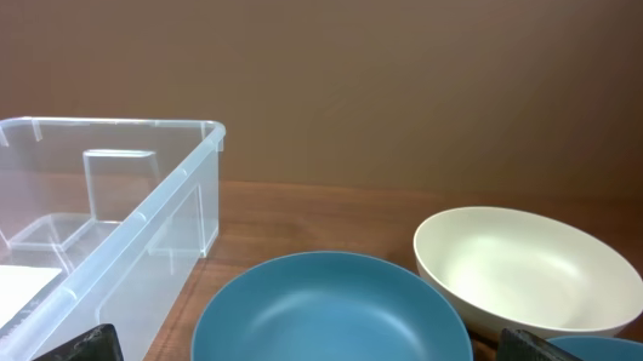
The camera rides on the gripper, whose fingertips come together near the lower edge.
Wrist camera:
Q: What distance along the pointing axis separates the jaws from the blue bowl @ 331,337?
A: 18.2 centimetres ahead.
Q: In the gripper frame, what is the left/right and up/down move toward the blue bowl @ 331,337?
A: You'd move 0.9 centimetres right and 17.2 centimetres down.
